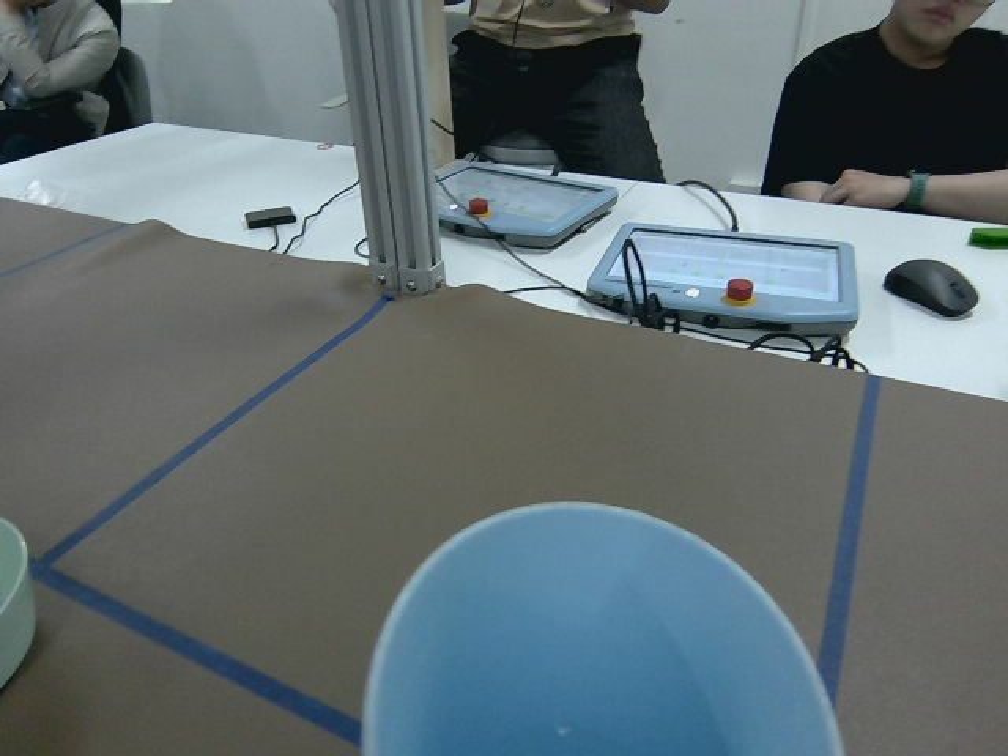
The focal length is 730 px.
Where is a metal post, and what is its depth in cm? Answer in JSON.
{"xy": [394, 144], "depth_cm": 60.2}
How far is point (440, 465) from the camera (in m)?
0.464
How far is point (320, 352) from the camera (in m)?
0.587
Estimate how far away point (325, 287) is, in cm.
69.0
